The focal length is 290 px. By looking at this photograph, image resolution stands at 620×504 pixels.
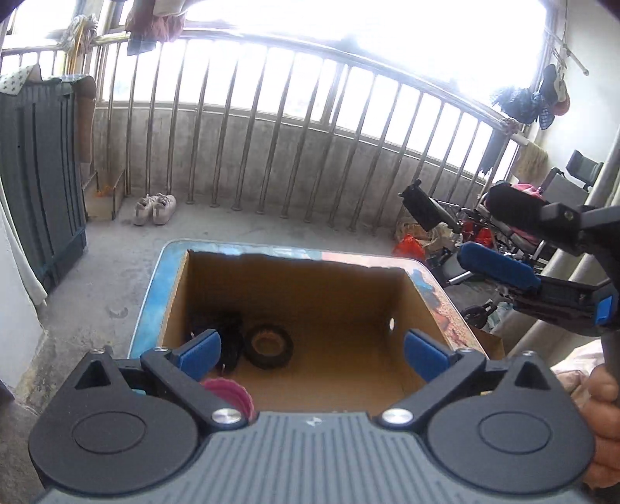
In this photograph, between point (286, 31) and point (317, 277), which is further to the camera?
point (286, 31)

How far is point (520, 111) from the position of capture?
3.375 ft

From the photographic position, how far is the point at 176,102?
56.58 inches

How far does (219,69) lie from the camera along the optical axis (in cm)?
134.5

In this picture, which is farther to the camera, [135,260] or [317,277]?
[135,260]

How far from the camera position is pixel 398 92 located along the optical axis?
4.476 ft

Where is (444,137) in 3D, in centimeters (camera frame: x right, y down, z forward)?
(81.0, -75.9, 151.4)

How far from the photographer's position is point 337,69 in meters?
1.33

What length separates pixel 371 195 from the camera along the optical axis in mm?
1767

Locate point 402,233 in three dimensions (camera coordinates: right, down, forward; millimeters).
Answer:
(558, -174, 1702)

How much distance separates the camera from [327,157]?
5.394 ft

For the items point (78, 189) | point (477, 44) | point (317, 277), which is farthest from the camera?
point (477, 44)

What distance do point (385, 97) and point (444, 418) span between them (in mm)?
1704

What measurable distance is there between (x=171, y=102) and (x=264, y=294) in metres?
1.67

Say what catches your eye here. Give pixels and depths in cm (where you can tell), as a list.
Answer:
- black tape roll [270, 346]
- metal railing [274, 135]: 157.9 cm
- dark cabinet [38, 175]
- blue table [152, 295]
- open cardboard box [402, 298]

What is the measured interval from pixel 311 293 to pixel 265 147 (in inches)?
57.19

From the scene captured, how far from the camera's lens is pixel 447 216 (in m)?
1.12

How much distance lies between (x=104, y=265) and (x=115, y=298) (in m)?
0.24
